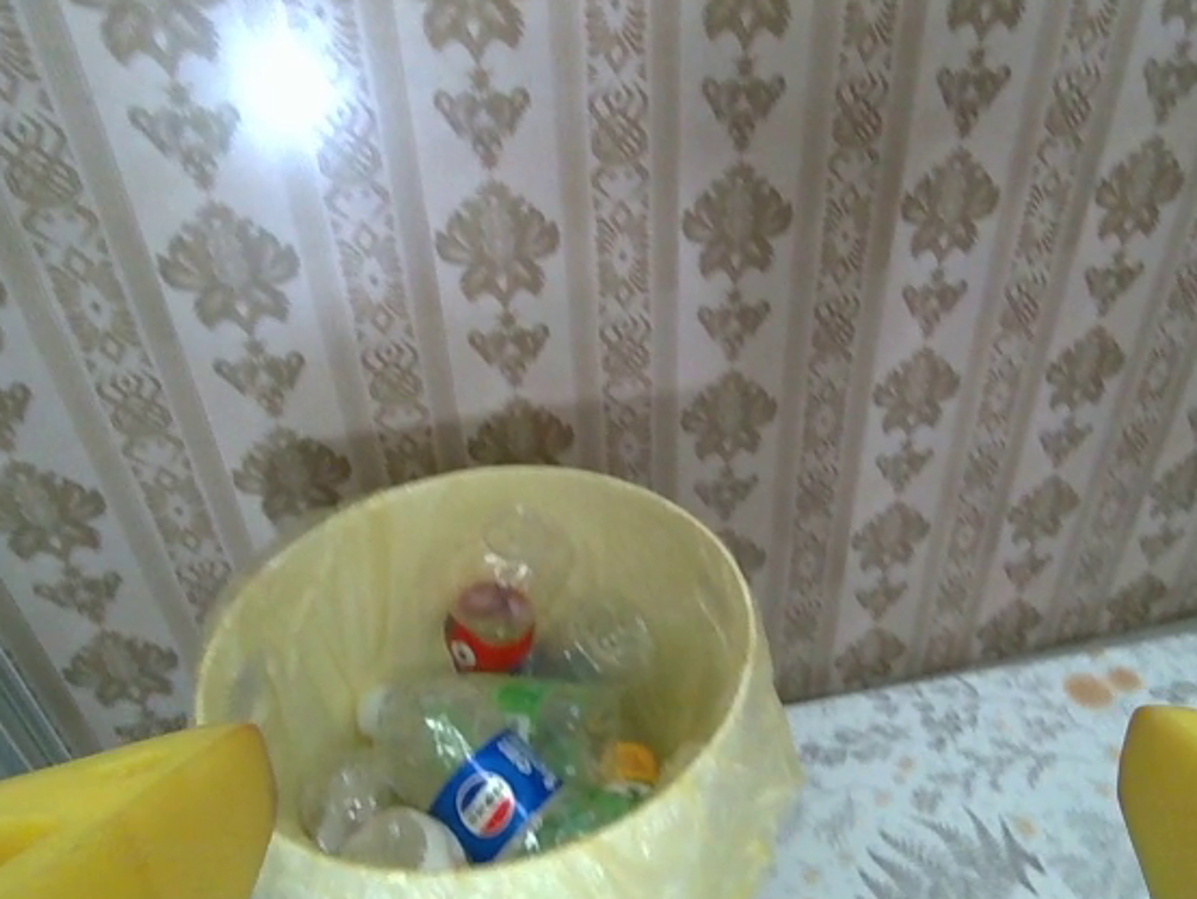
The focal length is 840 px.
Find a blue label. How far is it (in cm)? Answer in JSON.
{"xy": [504, 783], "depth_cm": 40.2}
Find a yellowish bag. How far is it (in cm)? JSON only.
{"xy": [342, 608], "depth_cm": 48.5}
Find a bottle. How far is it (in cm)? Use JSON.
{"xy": [398, 837], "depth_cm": 38.1}
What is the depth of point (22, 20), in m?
0.367
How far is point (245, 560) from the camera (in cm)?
54.3
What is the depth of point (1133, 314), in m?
0.618
